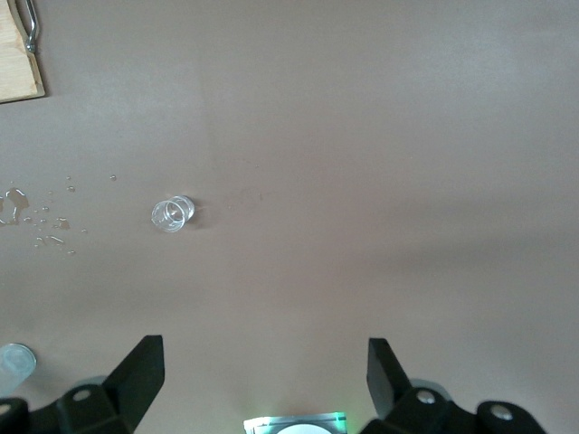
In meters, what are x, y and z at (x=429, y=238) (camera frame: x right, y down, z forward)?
(0.230, 0.033, 0.584)

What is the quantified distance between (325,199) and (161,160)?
0.270 metres

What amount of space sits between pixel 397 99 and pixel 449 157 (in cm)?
12.4

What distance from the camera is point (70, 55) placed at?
523 millimetres

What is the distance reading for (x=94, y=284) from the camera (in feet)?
2.010

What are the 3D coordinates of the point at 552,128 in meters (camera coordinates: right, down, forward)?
(0.405, -0.140, 0.538)

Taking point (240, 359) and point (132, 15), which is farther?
point (240, 359)

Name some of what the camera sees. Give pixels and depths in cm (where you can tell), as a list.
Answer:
- wet spill [17,210]: 58.2 cm
- small clear glass [170,213]

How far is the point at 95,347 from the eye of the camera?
0.642 meters

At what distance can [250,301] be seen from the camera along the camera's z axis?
2.020 ft

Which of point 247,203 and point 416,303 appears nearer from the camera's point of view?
point 247,203

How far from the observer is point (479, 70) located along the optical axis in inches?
20.48

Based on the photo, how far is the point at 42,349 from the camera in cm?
64.4

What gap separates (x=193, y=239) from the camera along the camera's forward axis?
59.0 cm

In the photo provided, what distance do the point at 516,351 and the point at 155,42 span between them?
801 millimetres

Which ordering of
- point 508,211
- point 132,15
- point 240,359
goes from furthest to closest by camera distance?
point 240,359 → point 508,211 → point 132,15

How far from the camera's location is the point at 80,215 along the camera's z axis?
1.914ft

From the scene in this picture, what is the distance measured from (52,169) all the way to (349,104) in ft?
1.601
